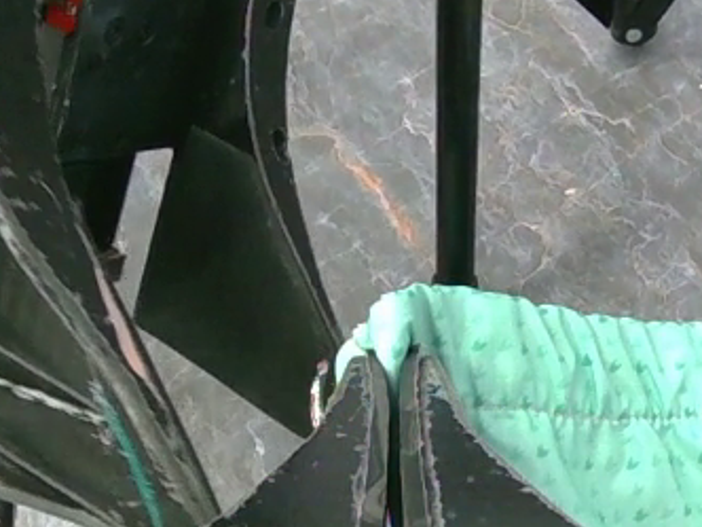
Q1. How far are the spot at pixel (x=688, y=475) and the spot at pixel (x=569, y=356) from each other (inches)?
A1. 1.6 inches

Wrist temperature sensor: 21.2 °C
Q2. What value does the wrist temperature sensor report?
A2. The wrist temperature sensor reports 21.2 °C.

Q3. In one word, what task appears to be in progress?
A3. Grasping

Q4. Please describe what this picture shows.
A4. The picture shows a dark gripper holding the edge of a mint-green patterned fabric above a grey marbled surface, with other black equipment parts nearby.

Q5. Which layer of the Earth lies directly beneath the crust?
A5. The mantle

